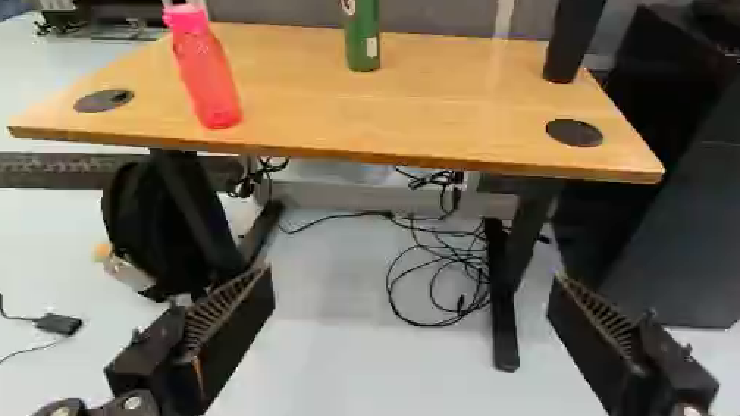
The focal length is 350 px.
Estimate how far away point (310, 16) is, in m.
1.02
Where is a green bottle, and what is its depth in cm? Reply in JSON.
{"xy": [363, 16], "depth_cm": 70.2}
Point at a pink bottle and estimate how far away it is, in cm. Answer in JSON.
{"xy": [207, 75], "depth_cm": 53.3}
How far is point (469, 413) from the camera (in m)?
0.87
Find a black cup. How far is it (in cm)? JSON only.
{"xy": [574, 37], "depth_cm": 69.6}
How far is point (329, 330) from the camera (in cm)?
103.5
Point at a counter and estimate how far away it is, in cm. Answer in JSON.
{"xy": [398, 112], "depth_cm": 64.0}
